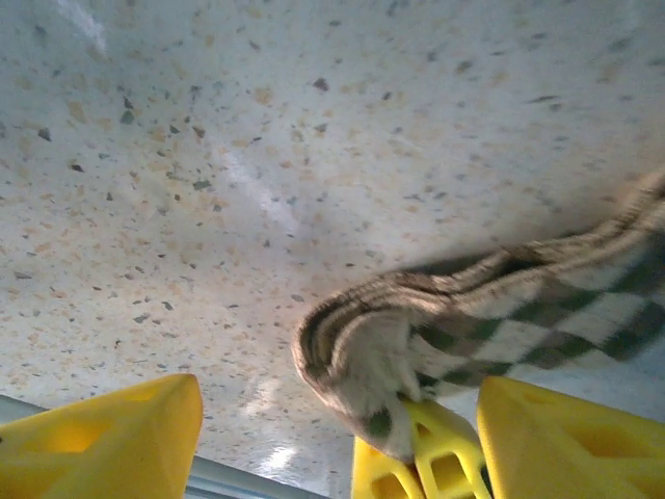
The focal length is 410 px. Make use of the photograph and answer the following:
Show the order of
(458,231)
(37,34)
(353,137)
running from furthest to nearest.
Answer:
1. (458,231)
2. (353,137)
3. (37,34)

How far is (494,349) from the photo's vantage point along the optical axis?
0.136m

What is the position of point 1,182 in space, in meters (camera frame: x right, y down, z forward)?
(-0.070, -0.014, 0.085)

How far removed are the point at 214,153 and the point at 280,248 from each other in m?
0.032

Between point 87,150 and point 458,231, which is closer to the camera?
point 87,150

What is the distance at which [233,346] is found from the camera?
13.7cm

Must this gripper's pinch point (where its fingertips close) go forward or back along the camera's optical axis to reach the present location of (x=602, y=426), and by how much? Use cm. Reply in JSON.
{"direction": "back", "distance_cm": 2.5}

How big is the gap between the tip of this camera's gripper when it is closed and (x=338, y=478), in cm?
18.8

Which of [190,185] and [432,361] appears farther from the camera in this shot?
[432,361]

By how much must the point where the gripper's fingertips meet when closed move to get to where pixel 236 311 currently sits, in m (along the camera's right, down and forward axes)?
(-0.031, -0.015, 0.031)

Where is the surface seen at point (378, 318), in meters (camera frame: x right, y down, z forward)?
(0.014, 0.020, 0.119)

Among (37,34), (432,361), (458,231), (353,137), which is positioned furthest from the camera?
(432,361)

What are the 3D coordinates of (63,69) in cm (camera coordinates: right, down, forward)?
(-4.8, -3.2, 7.2)

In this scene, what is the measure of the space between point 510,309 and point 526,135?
52 millimetres

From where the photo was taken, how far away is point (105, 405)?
7.3 centimetres

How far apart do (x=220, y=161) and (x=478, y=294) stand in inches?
3.05

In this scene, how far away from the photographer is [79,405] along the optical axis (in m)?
0.073

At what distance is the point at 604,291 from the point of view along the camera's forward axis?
0.387 feet

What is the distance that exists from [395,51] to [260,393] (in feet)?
0.441

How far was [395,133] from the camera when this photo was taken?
0.089 m

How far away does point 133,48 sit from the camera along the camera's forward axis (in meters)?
0.071

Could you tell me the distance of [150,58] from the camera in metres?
0.072

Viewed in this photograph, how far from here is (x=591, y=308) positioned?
0.124 m

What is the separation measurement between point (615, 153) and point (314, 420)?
0.155 m

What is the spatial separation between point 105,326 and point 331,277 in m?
0.071

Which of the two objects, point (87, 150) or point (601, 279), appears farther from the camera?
point (601, 279)

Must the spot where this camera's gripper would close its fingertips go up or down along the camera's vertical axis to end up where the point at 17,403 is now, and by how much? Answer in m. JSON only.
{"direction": "down", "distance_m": 0.022}
